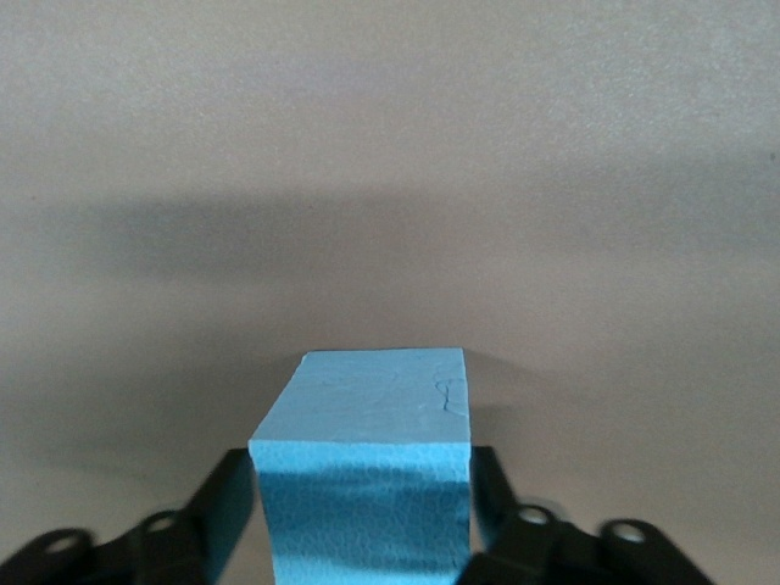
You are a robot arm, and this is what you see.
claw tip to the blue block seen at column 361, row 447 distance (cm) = 4
